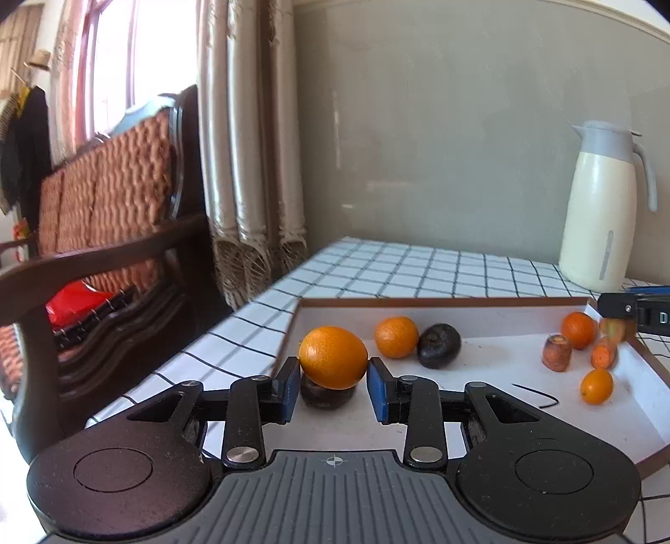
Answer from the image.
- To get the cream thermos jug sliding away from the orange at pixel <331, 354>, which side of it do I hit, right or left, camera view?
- left
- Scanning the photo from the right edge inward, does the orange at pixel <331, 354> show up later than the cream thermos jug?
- yes
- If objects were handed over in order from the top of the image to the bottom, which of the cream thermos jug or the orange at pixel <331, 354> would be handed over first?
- the cream thermos jug
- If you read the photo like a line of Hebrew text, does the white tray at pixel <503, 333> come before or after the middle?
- before
